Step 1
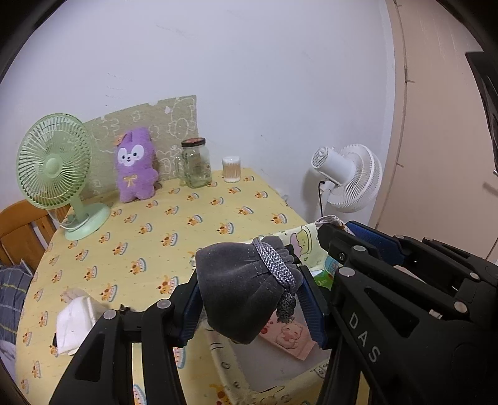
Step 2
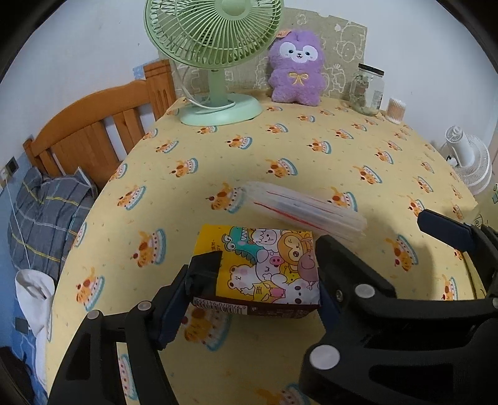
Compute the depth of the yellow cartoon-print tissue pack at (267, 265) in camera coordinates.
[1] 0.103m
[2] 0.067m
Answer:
[1] 0.103m
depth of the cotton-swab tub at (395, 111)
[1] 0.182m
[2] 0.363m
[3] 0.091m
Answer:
[2] 0.363m
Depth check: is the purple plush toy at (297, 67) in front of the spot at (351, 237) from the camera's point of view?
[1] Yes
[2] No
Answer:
[2] No
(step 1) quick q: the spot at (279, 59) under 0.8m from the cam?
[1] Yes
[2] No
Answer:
[1] Yes
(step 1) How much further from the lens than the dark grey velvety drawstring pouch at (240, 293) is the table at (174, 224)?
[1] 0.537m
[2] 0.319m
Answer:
[2] 0.319m
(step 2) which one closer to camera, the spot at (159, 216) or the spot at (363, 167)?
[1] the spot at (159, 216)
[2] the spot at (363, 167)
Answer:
[1] the spot at (159, 216)
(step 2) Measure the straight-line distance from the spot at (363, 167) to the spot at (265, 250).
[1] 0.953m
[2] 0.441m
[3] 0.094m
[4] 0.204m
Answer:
[4] 0.204m
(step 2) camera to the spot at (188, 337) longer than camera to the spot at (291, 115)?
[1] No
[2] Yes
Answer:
[1] No
